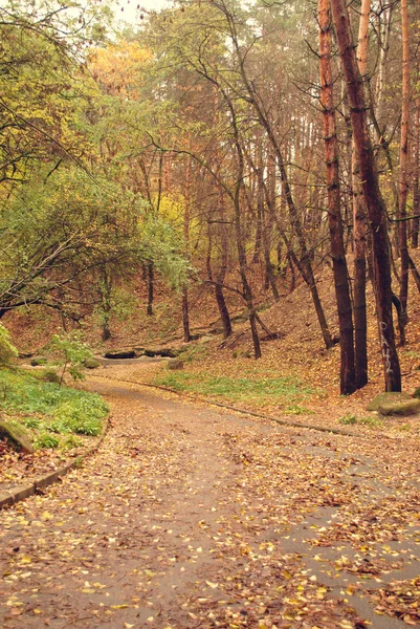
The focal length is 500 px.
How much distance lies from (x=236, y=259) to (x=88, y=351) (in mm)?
9762

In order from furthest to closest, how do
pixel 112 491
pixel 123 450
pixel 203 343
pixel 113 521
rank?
pixel 203 343 → pixel 123 450 → pixel 112 491 → pixel 113 521

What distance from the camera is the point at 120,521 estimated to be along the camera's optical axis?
16.7 feet

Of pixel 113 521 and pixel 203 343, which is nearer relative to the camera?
pixel 113 521

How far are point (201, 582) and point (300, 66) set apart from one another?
23.7 meters

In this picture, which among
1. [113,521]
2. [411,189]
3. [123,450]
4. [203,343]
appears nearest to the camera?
[113,521]

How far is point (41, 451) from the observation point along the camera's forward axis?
7.03 m

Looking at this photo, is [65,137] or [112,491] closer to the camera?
[112,491]

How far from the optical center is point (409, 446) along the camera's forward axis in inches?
344

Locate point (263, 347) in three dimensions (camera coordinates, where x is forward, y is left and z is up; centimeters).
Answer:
(2314, -249, -154)

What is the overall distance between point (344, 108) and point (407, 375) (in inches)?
377

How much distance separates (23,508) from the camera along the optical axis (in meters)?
5.11

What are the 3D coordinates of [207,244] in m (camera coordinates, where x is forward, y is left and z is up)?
(26.88, 0.11, 3.77)

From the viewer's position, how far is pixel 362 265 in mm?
14484

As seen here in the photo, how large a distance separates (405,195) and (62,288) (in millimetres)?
11229

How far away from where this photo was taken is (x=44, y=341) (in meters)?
33.7

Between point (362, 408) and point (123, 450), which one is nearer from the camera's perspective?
point (123, 450)

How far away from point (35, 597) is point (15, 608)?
0.62 ft

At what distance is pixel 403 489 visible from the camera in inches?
249

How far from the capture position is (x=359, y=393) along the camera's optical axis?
1398 centimetres

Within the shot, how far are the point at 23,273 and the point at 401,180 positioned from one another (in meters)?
11.6

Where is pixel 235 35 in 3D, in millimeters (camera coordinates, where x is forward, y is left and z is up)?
(18500, -937, 10407)

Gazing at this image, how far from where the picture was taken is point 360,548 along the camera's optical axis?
14.6 ft
